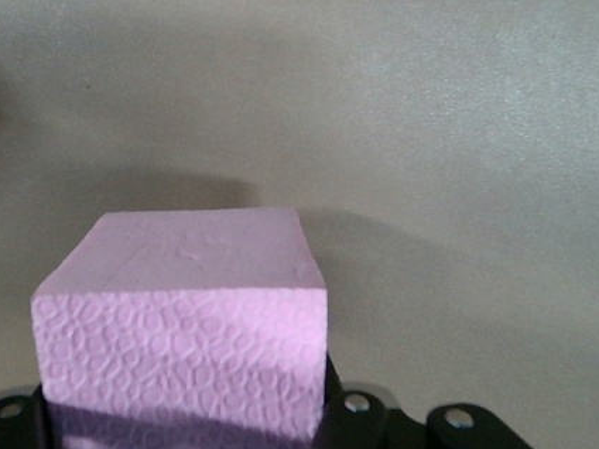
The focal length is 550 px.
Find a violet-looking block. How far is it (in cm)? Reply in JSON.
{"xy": [180, 324], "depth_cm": 11.1}
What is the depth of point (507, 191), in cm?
19.0
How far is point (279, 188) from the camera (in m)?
0.199
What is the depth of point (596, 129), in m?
0.184
